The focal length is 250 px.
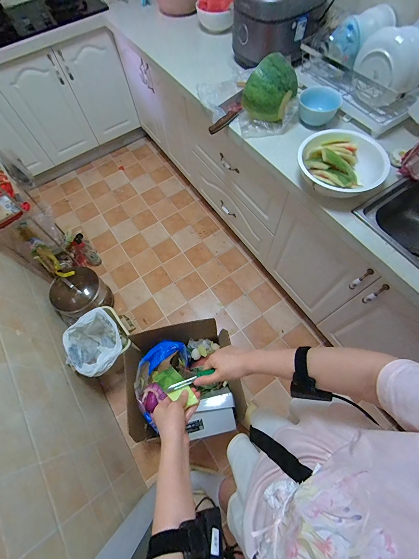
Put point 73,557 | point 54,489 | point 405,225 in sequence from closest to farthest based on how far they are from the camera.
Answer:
point 73,557 → point 54,489 → point 405,225

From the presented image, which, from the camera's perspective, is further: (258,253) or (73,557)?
(258,253)

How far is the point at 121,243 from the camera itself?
1.56 meters

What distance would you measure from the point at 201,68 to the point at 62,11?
0.81 meters

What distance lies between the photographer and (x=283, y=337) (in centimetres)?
131.8

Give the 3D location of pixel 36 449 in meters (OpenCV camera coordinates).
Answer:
(-0.453, 0.446, 0.655)

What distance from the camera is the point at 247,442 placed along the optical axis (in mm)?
605

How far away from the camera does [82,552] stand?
0.60 metres

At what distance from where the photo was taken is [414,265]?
62.9cm

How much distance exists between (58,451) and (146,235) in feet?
3.78

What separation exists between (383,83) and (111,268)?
142.9cm

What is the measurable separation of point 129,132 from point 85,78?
0.46 m

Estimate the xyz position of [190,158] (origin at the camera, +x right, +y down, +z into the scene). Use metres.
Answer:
(-0.106, -0.683, 1.415)

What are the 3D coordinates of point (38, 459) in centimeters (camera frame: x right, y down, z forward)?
(-44.0, 46.4, 64.6)

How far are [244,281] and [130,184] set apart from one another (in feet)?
3.57

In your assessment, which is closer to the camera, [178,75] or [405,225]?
[405,225]

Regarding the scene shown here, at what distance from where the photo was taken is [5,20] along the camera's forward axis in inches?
49.80

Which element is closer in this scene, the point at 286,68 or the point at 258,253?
the point at 286,68

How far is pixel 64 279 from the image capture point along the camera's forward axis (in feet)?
3.77

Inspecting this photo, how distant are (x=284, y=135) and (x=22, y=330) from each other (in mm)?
1168

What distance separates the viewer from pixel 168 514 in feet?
1.01

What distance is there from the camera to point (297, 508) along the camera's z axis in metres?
0.28

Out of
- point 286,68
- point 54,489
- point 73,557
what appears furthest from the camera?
point 286,68
